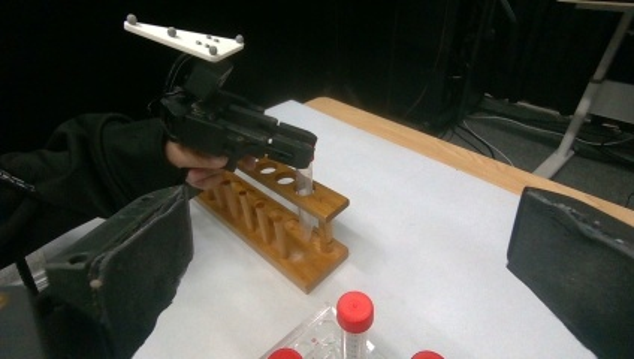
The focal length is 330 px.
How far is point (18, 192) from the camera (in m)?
0.29
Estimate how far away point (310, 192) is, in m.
0.33
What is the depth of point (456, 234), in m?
0.39
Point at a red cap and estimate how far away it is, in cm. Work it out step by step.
Pixel: (355, 308)
Edges: (355, 292), (355, 332)
Apparent size = 332 - 292 = 40 px
Real size ≈ 2.1 cm
Depth = focal length · real size / apparent size = 330 · 2.1 / 40 = 17.3 cm
